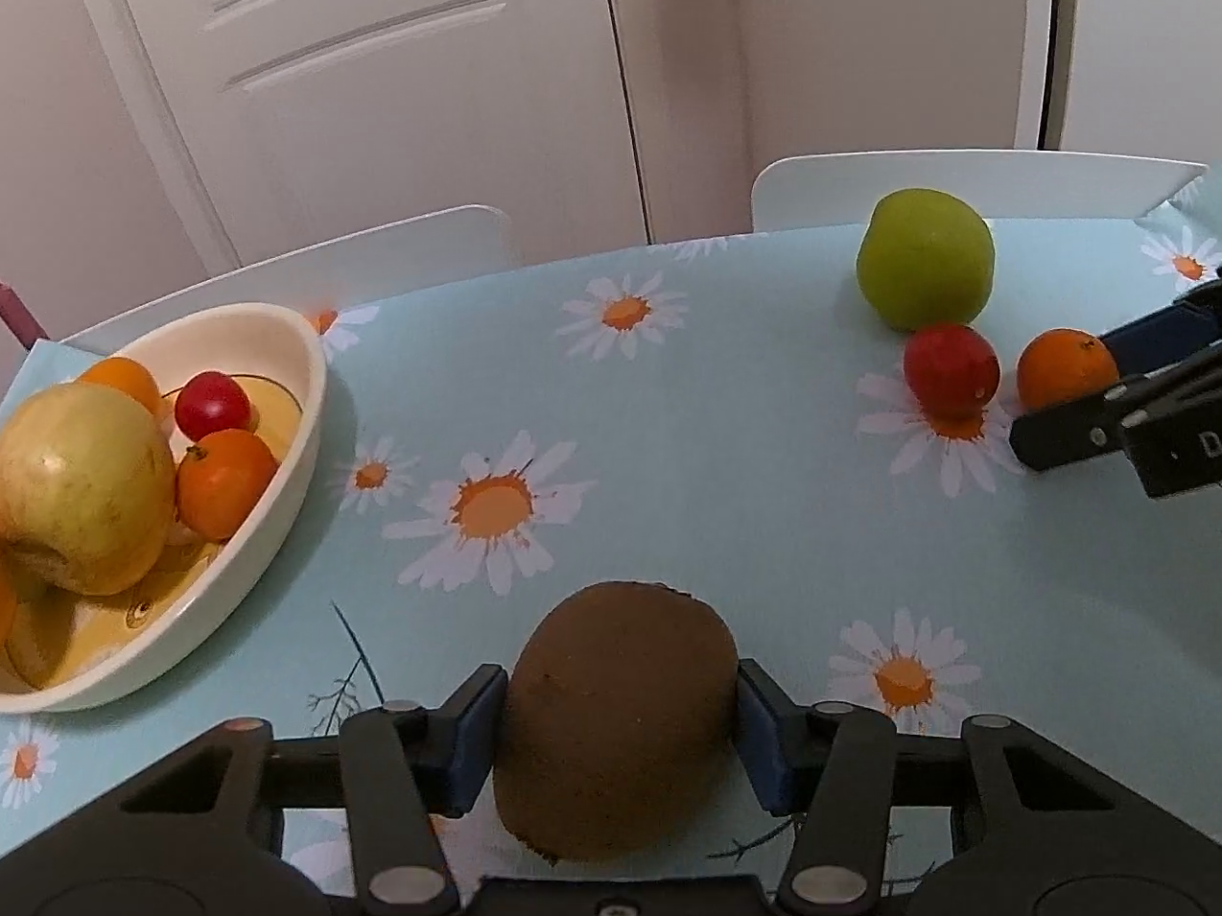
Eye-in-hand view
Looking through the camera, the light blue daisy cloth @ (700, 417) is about 23.4 cm away.
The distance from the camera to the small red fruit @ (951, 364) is 20.4 cm.
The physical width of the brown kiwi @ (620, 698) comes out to 4.3 cm.
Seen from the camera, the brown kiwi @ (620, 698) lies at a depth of 12.5 cm.
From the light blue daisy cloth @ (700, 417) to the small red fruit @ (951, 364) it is 8.4 cm.
